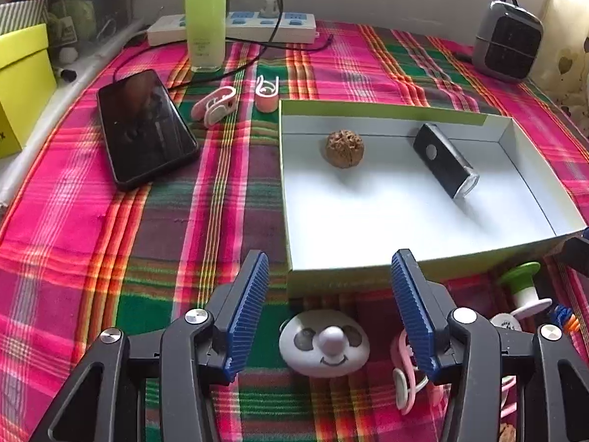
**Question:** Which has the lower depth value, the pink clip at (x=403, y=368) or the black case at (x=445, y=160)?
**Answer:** the pink clip

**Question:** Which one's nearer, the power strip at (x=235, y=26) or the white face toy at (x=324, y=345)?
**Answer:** the white face toy

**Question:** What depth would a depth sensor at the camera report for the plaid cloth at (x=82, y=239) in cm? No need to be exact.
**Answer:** 16 cm

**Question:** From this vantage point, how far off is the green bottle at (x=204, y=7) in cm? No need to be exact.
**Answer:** 27 cm

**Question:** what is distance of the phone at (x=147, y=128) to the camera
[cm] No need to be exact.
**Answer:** 23 cm

